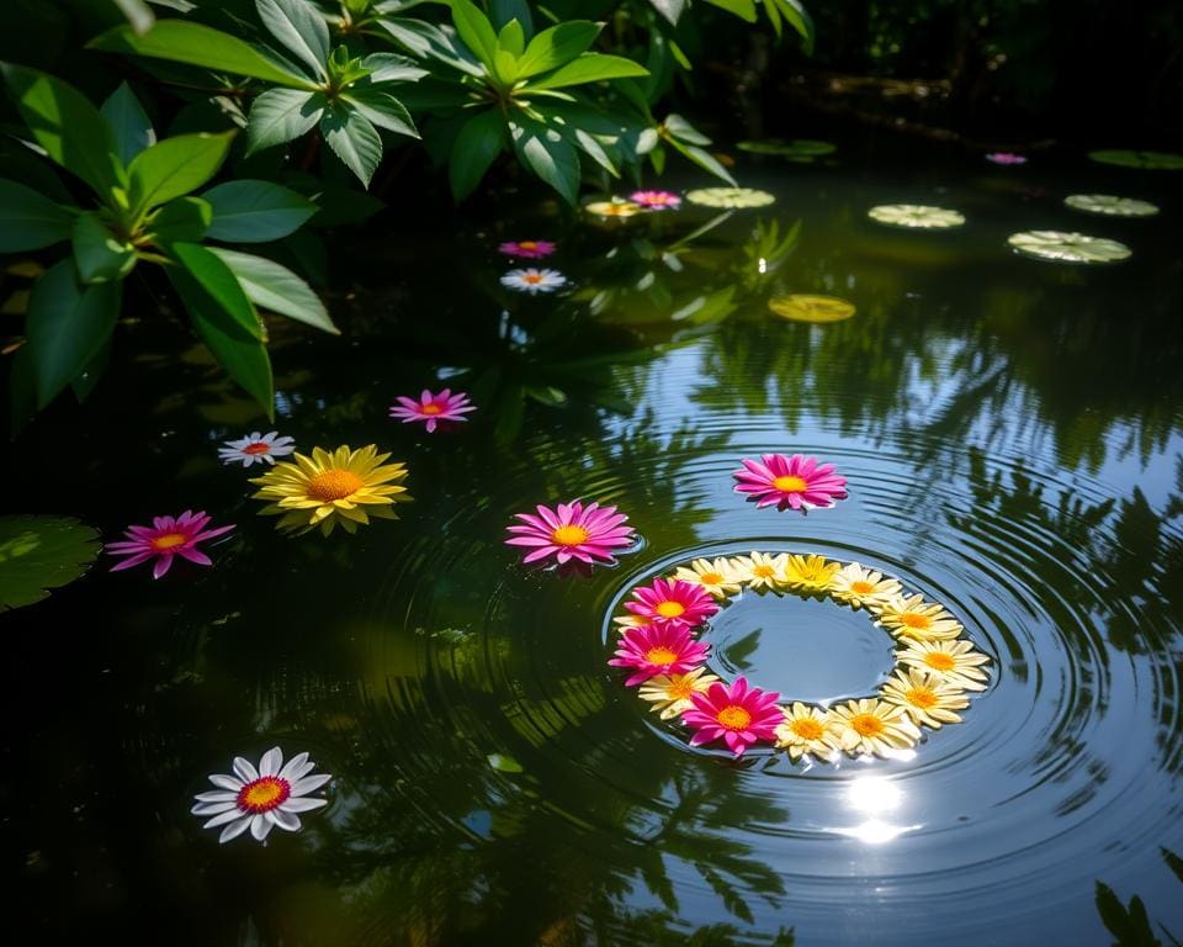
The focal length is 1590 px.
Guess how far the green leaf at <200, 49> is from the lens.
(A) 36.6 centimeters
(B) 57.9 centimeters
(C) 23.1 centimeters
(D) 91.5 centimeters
D
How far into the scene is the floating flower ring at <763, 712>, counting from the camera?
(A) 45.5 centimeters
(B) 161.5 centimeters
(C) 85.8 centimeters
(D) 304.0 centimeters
C
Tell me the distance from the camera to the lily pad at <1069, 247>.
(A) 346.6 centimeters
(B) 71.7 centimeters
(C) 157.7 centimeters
C
